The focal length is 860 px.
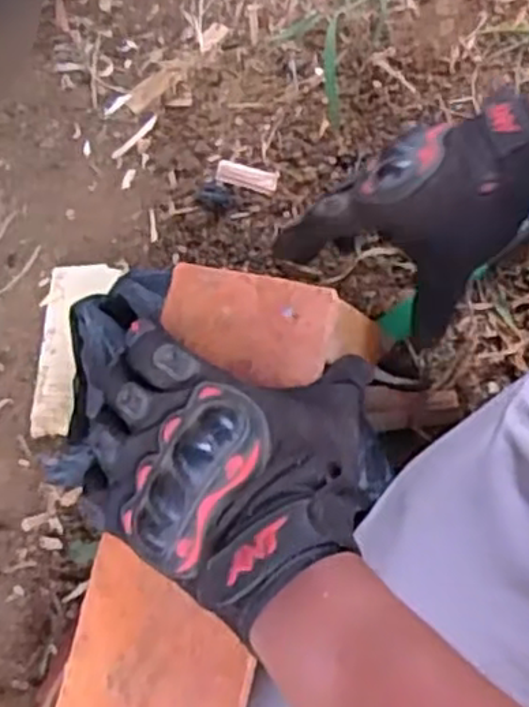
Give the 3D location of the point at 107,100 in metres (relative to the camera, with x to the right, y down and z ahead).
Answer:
(-0.135, -0.217, 0.718)

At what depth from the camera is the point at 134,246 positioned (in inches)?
26.74

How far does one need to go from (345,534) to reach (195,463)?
7.8 cm

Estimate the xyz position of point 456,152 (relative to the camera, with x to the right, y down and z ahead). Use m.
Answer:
(0.113, -0.118, 0.487)

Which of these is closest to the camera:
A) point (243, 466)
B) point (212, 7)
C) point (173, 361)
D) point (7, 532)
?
point (243, 466)

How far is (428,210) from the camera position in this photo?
499mm

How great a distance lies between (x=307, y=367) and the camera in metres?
0.454

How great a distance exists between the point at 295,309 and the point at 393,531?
0.128 meters

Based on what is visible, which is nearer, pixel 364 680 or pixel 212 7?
pixel 364 680

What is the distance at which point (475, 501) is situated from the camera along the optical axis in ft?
1.469

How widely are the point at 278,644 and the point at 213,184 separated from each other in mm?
404

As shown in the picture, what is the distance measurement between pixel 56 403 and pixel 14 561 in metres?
0.113

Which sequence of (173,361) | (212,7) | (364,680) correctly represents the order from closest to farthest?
(364,680) → (173,361) → (212,7)

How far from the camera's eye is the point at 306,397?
0.439 meters

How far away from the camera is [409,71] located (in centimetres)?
67.3

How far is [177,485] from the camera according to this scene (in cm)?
41.1

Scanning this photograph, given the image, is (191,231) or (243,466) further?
(191,231)

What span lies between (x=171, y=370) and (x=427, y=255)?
0.175 metres

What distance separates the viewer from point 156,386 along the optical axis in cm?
44.1

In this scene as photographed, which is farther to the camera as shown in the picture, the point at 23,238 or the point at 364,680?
the point at 23,238

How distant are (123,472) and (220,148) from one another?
1.092 ft

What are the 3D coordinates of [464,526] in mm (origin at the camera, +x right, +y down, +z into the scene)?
(101, 85, 445)

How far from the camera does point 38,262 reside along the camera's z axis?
0.689 meters
